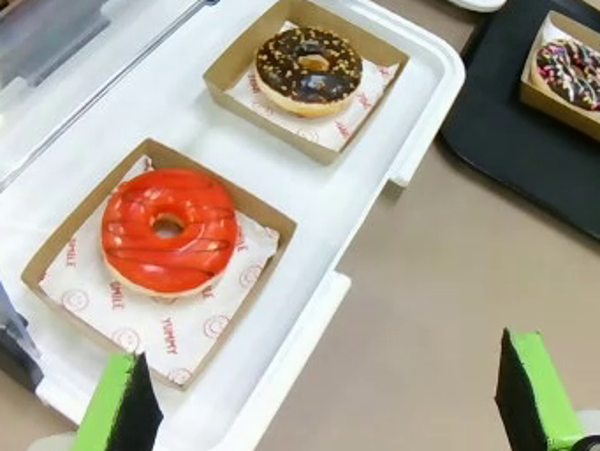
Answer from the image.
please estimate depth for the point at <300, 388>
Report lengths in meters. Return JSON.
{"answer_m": 0.417}
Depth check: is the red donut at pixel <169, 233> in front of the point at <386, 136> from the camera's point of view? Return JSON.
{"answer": true}
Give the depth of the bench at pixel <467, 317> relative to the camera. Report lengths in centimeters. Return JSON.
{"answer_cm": 46.9}
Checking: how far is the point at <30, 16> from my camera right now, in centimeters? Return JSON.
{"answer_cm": 31.4}
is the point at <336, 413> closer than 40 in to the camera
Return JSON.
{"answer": true}
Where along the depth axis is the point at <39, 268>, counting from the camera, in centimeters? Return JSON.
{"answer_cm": 39.9}
